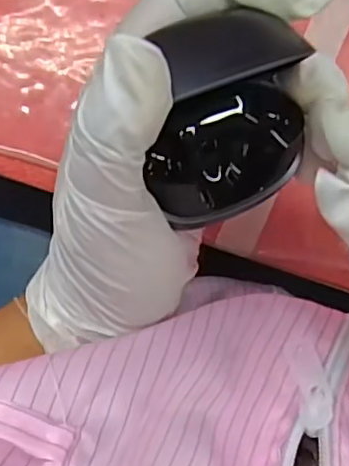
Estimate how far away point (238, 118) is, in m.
0.168
